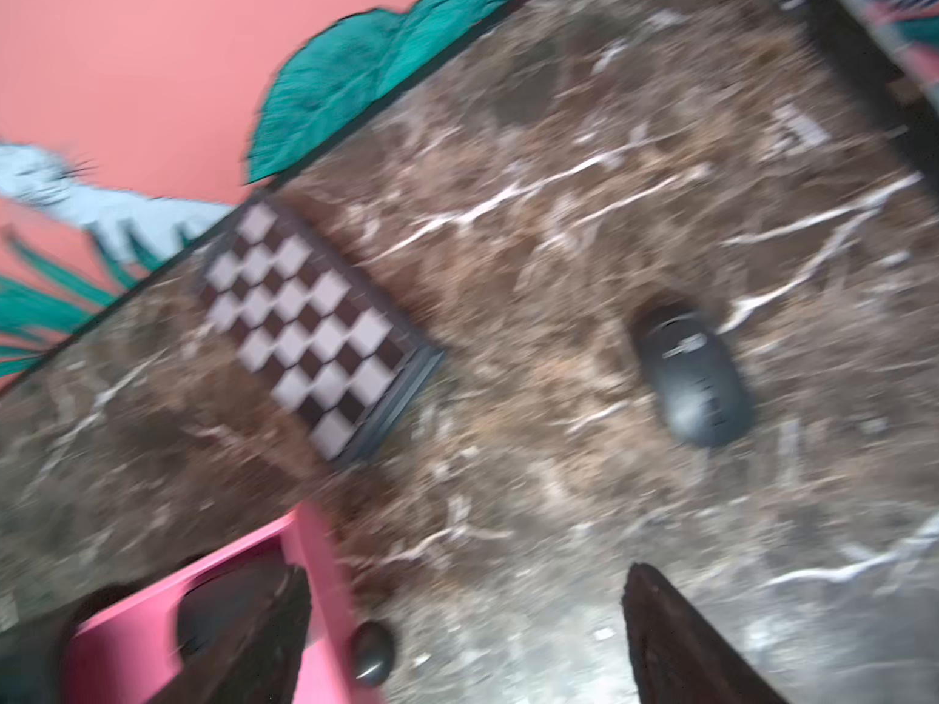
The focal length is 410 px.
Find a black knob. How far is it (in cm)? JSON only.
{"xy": [372, 641], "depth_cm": 22.5}
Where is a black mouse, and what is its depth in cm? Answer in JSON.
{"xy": [692, 376], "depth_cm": 27.8}
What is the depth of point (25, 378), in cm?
54.0
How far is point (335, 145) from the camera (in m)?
0.43
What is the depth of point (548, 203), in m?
0.35
